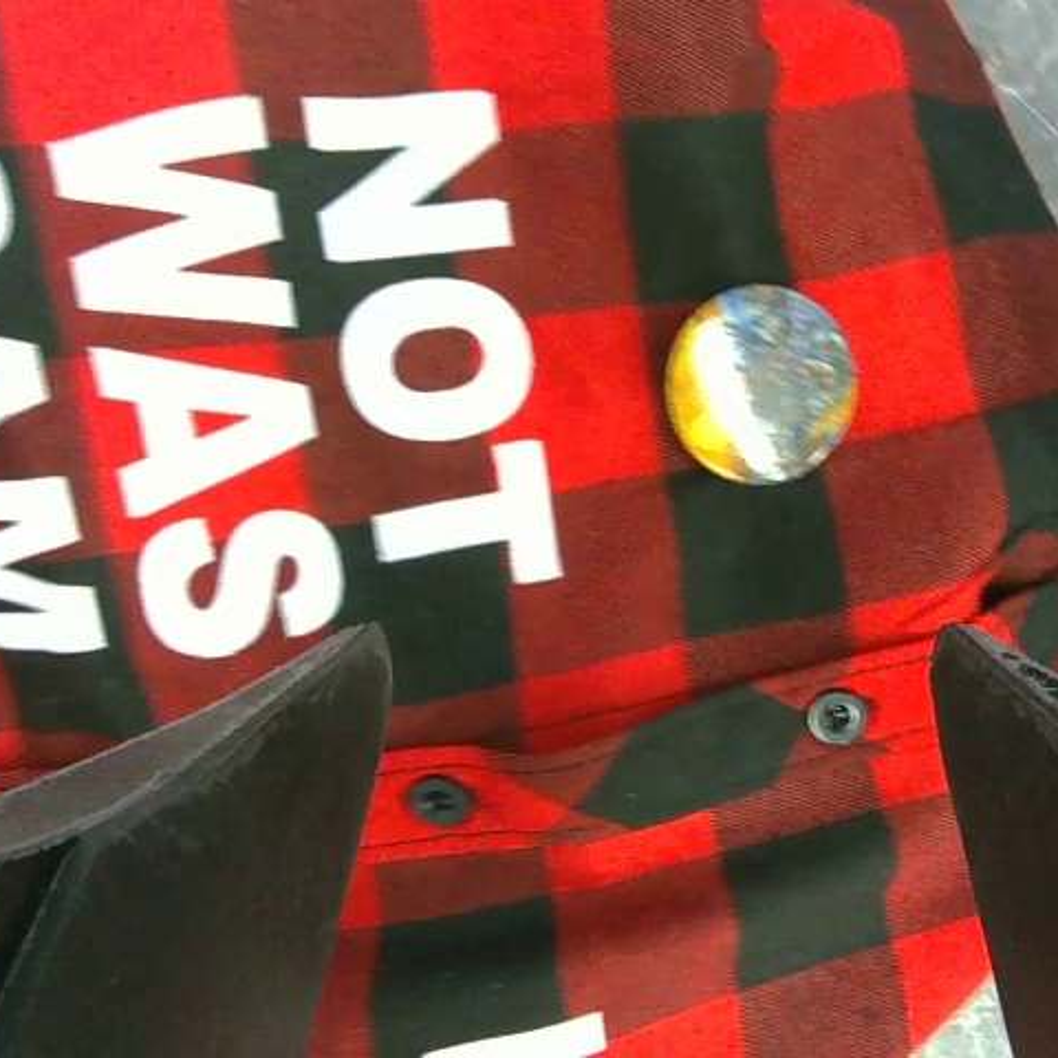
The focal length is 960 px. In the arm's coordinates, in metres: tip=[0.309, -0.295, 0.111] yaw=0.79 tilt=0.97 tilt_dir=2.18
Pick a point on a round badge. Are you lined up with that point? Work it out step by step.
Round badge: pixel (763, 373)
Where the gripper would land, going straight down: (593, 636)
Error right in the image ≈ 0.035 m
Error up in the image ≈ 0.057 m
Image right, in the arm's axes = (cos(yaw), sin(yaw)) = (cos(0.79), sin(0.79)) = (0.704, 0.710)
Image up, in the arm's axes = (-sin(yaw), cos(yaw)) = (-0.710, 0.704)
Move = error right × image right + error up × image up = 0.035 × (0.704, 0.710) + 0.057 × (-0.710, 0.704) = (-0.016, 0.065) m
Target = tip + move = (0.309, -0.295) + (-0.016, 0.065) = (0.293, -0.230) m
Distance to move = √((-0.016)² + 0.065²) = 0.067 m
Lined up (within 0.02 m)? 0.067 ≥ 0.02, so no
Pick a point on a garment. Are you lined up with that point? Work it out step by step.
Garment: pixel (128, 435)
Where the gripper would land, going straight down: (593, 636)
Error right in the image ≈ -0.092 m
Error up in the image ≈ 0.040 m
Image right, in the arm's axes = (cos(yaw), sin(yaw)) = (cos(0.79), sin(0.79)) = (0.704, 0.710)
Image up, in the arm's axes = (-sin(yaw), cos(yaw)) = (-0.710, 0.704)
Move = error right × image right + error up × image up = -0.092 × (0.704, 0.710) + 0.040 × (-0.710, 0.704) = (-0.093, -0.037) m
Target = tip + move = (0.309, -0.295) + (-0.093, -0.037) = (0.216, -0.332) m
Distance to move = √((-0.093)² + (-0.037)²) = 0.100 m
Lined up (within 0.02 m)? 0.100 ≥ 0.02, so no
